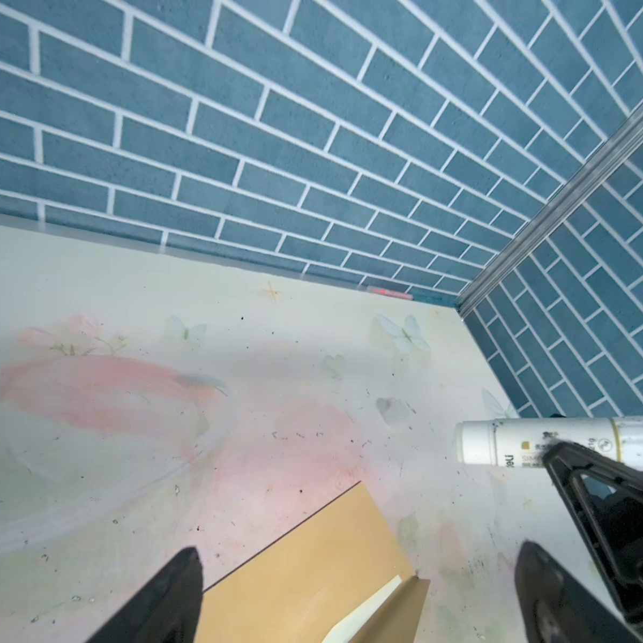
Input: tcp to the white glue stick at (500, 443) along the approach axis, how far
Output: 9 cm
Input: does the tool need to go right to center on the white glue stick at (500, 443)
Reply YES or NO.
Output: YES
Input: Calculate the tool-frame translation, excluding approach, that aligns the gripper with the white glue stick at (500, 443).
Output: right: 8 cm, then down: 4 cm
